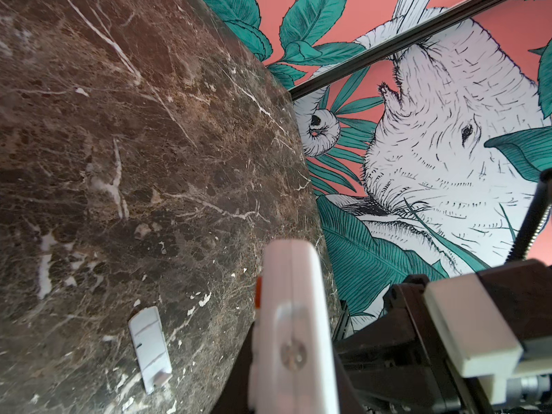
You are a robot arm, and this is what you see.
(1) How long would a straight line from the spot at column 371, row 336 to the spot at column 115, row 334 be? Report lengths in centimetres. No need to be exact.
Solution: That's roughly 19 cm.
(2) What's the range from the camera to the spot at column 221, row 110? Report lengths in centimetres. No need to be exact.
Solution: The depth is 39 cm.
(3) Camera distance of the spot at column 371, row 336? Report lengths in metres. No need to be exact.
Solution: Looks like 0.16 m.
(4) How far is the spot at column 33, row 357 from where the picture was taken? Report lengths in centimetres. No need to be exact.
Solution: I'd say 15 cm.
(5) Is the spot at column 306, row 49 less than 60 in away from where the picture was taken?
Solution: Yes
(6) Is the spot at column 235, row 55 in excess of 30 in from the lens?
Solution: No
